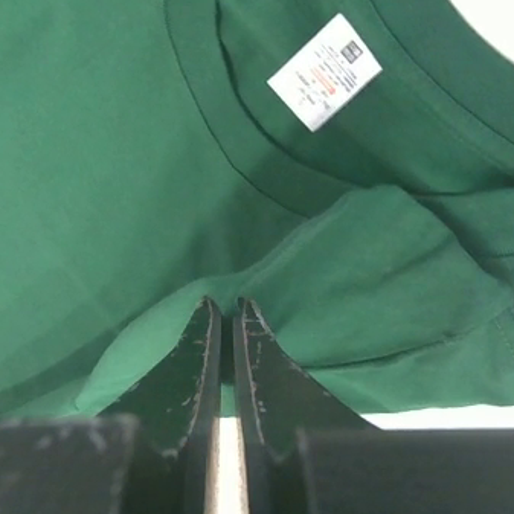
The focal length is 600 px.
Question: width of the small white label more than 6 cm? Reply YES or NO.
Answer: NO

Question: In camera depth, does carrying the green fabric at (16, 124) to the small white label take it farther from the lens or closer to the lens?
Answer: Closer

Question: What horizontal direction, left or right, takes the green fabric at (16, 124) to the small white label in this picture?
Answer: Right

